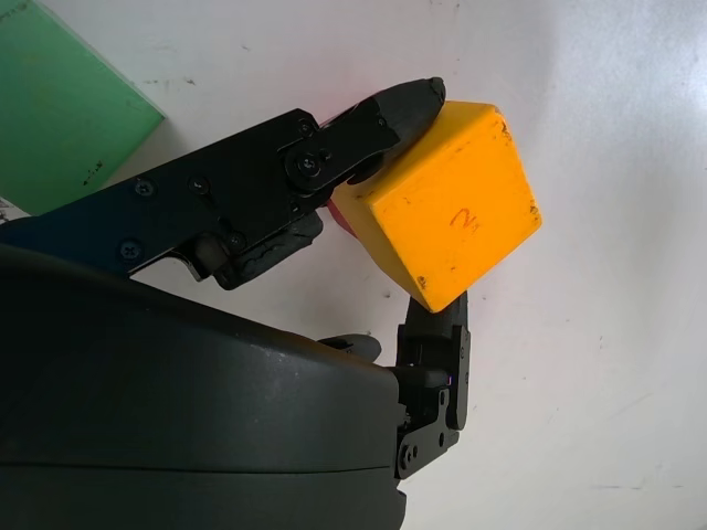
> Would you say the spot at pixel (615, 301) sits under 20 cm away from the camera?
no
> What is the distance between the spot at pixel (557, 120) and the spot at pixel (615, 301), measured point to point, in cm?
17.0 cm
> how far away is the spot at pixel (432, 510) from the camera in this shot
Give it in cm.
34.7 cm
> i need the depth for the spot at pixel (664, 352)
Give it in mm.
406 mm
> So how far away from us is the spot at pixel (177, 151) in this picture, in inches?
7.1 in
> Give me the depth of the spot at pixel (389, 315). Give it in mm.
258 mm
